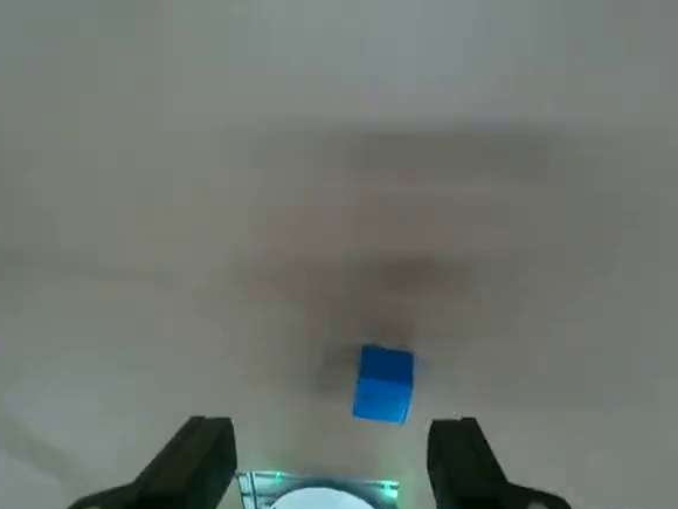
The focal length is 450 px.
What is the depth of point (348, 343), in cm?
43.6
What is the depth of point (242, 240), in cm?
39.3
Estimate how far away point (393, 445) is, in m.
0.50
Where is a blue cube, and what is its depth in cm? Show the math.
Location: (385, 380)
Edges: (380, 420), (389, 350)
Apparent span = sqrt((389 - 380)^2 + (420 - 350)^2) = 71 px
Real span ≈ 6.5 cm
Distance from the camera = focal length * real span / apparent span = 450 * 6.5 / 71 = 41.2 cm
